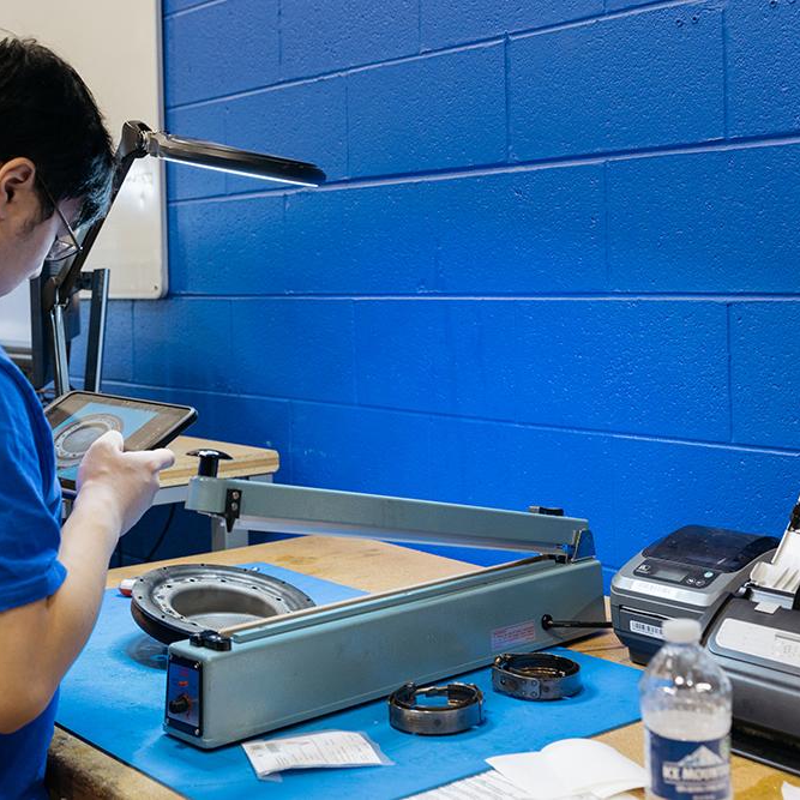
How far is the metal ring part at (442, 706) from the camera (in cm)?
118.5
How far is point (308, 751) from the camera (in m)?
1.12
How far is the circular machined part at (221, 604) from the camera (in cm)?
143.8
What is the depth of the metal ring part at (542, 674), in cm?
130.2
